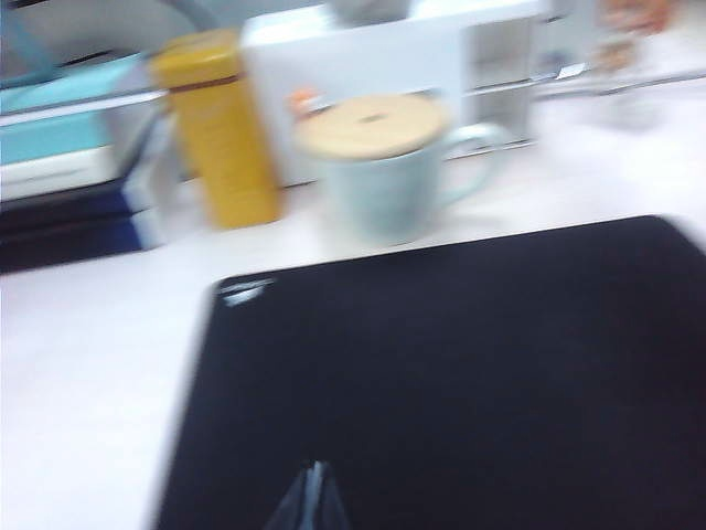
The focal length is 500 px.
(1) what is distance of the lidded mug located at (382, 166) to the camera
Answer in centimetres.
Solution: 30.1
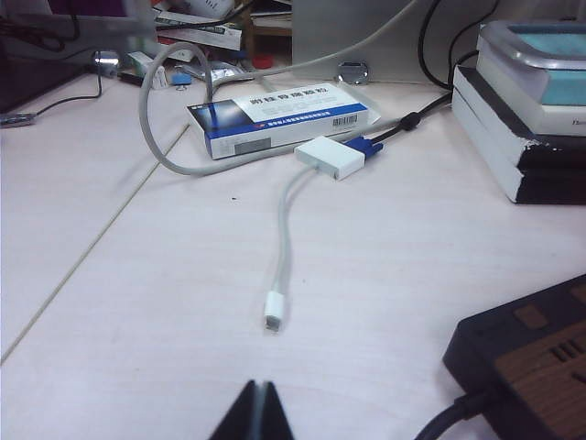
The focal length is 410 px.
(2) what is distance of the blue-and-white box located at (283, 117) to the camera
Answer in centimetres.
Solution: 44.4
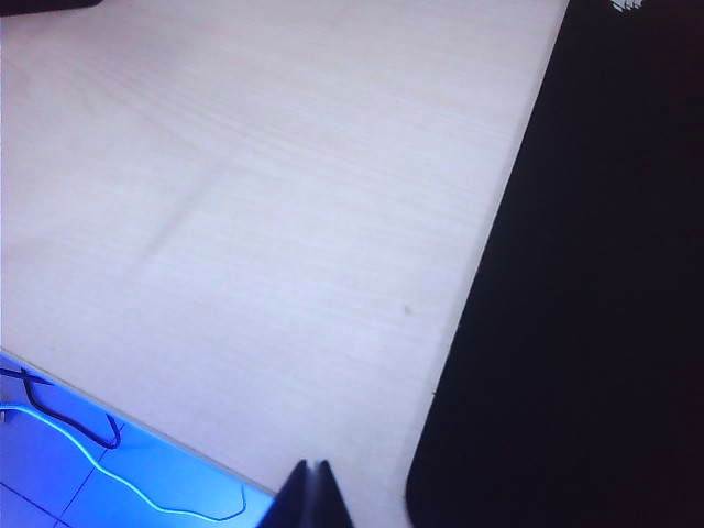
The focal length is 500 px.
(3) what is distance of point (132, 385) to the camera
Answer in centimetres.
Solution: 15.0
